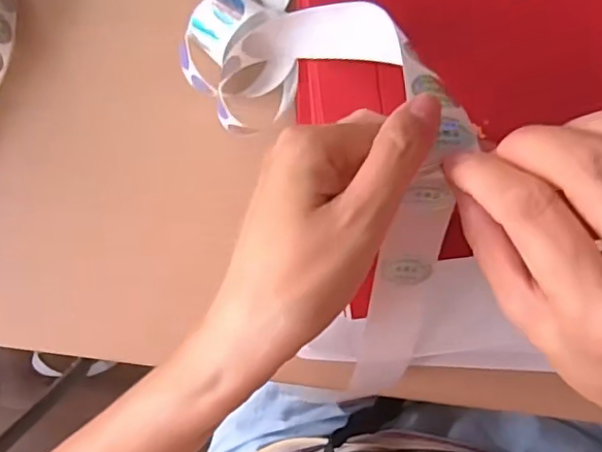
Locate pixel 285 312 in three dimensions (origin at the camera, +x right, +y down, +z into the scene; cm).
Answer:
(-0.6, 3.0, 19.6)

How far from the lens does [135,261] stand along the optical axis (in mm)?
406

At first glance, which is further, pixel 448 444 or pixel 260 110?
pixel 448 444

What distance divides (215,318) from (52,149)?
0.748 ft

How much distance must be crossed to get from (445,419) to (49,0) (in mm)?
432

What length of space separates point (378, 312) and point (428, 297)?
24mm

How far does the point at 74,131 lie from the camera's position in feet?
1.253

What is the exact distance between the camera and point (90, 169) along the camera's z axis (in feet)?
1.282

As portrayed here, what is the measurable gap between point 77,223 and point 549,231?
312 millimetres

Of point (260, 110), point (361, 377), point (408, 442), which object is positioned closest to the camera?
point (361, 377)

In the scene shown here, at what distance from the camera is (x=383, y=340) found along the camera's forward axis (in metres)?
0.280

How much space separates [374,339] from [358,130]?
11.0 cm

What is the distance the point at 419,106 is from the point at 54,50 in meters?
0.252

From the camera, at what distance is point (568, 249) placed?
17.7 cm

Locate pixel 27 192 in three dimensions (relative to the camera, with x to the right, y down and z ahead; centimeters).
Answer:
(-18.0, -2.0, 37.8)

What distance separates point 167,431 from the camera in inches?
8.33

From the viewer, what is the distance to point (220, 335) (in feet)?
0.686

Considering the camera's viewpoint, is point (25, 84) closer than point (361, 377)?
No

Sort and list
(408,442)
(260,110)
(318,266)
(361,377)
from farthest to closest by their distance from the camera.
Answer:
(408,442) → (260,110) → (361,377) → (318,266)

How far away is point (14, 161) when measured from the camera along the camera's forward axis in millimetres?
372

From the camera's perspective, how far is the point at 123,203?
400 mm

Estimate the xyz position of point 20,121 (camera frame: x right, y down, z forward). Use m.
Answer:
(-0.178, -0.064, 0.368)
